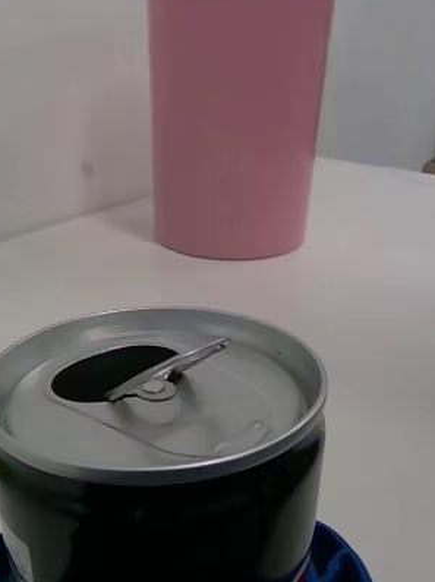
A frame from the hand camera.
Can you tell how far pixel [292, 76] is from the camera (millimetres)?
483 mm

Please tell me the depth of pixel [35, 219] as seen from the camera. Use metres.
0.601 m

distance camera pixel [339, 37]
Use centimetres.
97.7 cm

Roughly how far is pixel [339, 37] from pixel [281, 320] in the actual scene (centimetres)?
71.3 cm

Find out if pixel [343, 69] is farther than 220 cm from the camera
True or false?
false

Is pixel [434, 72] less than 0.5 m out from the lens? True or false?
false

